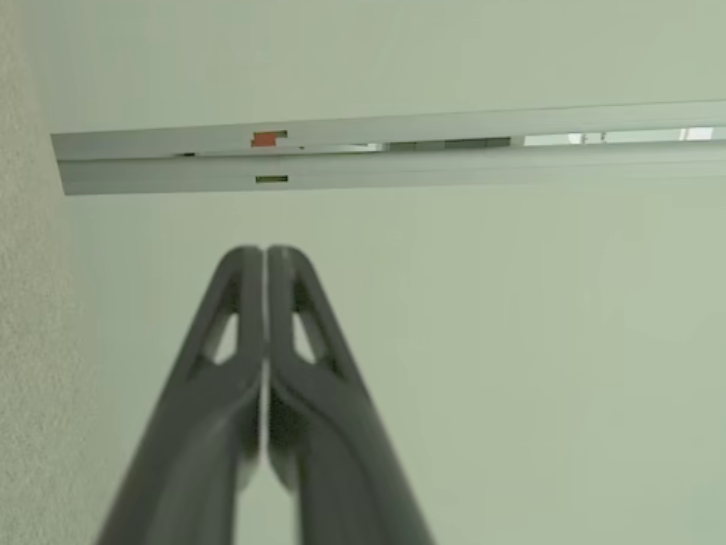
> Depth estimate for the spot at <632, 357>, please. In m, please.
1.006 m
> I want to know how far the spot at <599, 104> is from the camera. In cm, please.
78.4 cm
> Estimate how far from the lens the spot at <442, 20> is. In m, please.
0.707 m
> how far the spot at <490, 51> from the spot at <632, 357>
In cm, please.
47.7 cm
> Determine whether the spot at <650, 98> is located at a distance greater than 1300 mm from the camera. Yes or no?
no
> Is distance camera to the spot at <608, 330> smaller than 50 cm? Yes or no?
no
